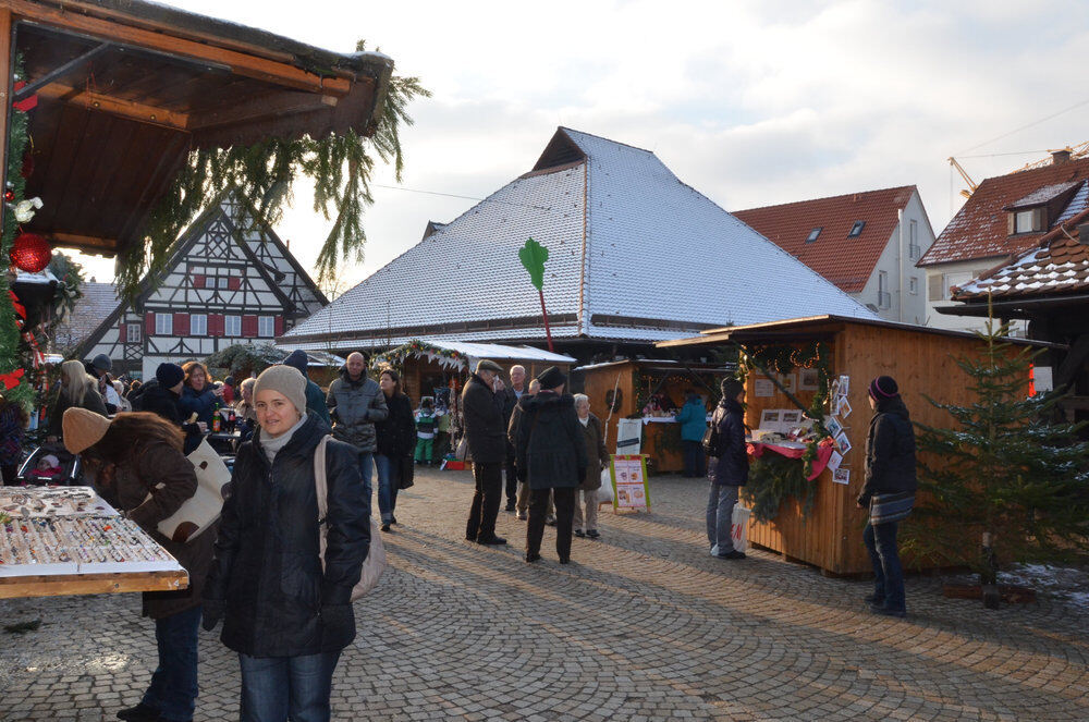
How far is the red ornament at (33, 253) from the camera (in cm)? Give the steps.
Endpoints: (9, 253), (51, 253)
Physical span ≈ 27.5 cm
Span in the image = 51 - 9 = 42 px
Focal length ≈ 870 px
Distance from the camera = focal length × physical span / span in the image = 870 × 27.5 / 42 = 569.6 cm
